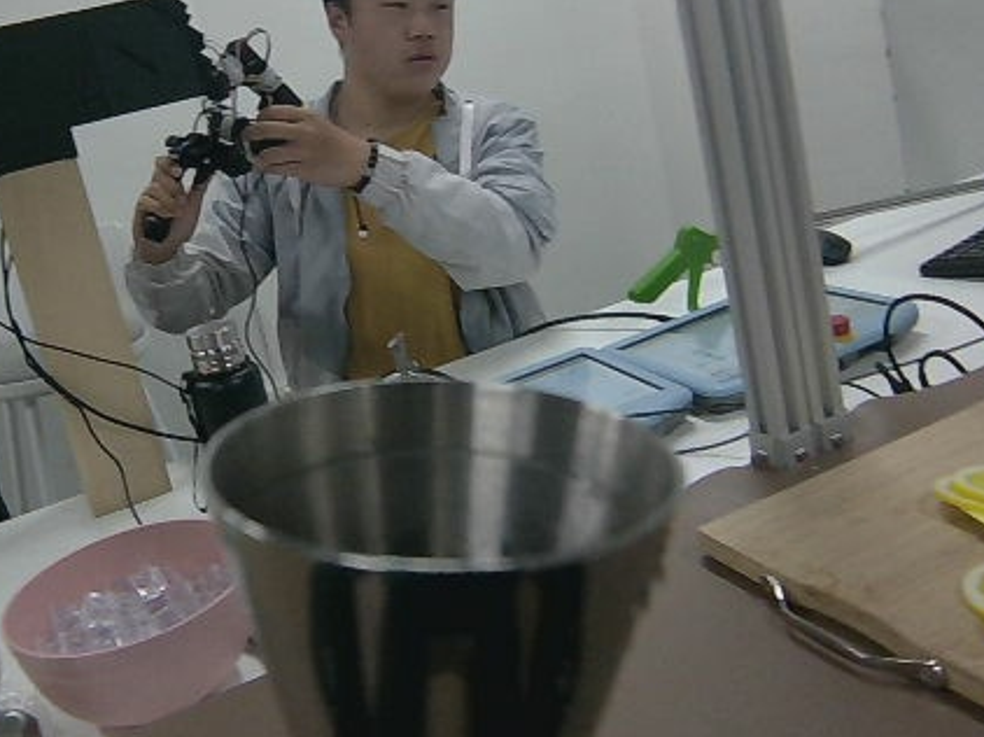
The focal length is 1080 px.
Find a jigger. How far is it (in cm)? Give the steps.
Position in the image: (427, 672)
Endpoints: (246, 588), (647, 588)
Size in the image = 647 - 246 = 401 px
True size ~ 3.5 cm
Depth = focal length * true size / size in the image = 1080 * 3.5 / 401 = 9.4 cm
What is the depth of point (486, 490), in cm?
12.8
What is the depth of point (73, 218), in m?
1.177
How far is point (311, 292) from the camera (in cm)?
165.2
